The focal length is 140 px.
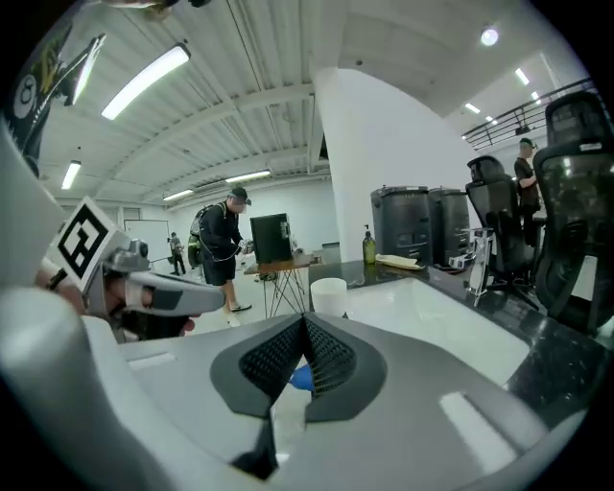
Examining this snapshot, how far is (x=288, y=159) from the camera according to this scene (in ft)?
10.62

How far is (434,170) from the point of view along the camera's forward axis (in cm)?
165.8

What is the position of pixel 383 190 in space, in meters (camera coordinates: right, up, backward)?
(0.735, 0.506, -1.242)

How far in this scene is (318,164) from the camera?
11.629ft

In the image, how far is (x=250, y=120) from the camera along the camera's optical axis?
1862 millimetres

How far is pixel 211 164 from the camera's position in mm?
2956

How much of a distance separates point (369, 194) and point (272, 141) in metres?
2.64

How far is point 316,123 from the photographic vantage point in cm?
189.8

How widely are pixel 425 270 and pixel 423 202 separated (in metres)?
1.11

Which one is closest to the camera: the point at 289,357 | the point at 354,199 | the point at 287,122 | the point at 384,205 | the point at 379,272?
the point at 289,357

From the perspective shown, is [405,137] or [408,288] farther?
[405,137]

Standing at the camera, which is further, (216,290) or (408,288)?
(408,288)

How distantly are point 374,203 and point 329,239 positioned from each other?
3.06 m

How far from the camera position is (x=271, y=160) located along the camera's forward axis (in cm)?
309.3

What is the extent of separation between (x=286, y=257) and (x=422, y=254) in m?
1.41

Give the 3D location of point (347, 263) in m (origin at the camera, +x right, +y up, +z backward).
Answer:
(0.212, -0.102, -0.719)

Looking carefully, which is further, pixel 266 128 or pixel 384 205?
pixel 266 128

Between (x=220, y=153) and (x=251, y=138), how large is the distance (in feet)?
2.94

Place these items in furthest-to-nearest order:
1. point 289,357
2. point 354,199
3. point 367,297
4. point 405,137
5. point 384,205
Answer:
1. point 405,137
2. point 384,205
3. point 354,199
4. point 367,297
5. point 289,357

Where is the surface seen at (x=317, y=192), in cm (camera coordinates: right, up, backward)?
(32.7, 153.6, -420.5)

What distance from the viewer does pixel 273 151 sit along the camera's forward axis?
3032mm

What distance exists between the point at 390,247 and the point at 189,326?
1491 millimetres

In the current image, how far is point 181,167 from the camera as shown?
8.543 feet
